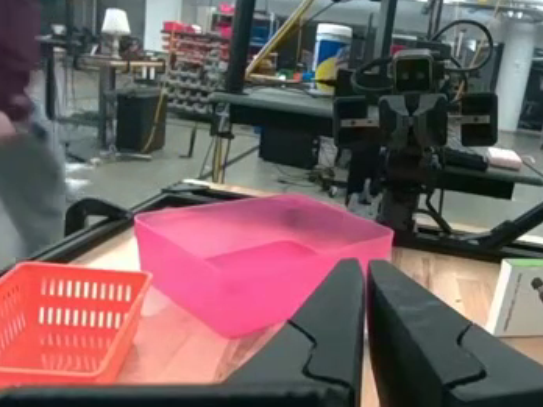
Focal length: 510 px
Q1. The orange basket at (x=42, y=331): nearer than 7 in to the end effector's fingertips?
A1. No.

